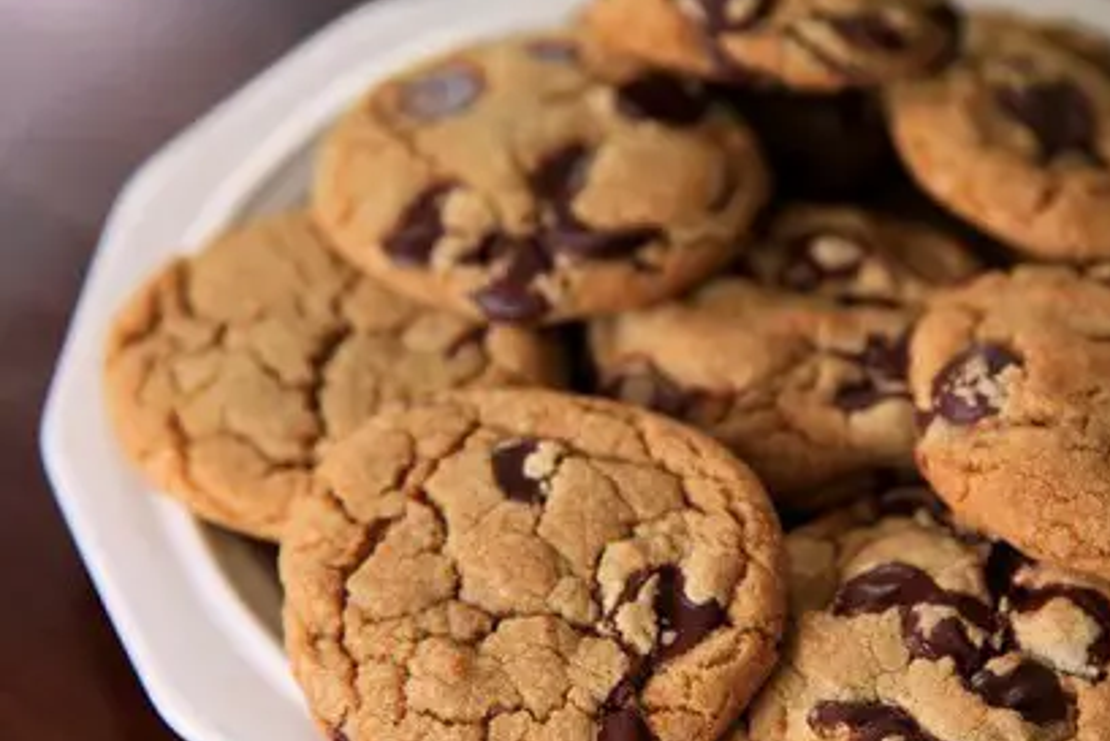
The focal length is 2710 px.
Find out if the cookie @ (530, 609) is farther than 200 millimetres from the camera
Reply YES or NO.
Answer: YES
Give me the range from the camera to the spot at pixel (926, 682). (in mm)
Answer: 396 millimetres
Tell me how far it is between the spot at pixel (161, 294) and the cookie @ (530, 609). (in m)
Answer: 0.103 metres
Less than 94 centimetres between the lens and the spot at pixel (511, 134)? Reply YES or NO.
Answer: YES
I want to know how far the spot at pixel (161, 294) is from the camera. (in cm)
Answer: 46.2 centimetres
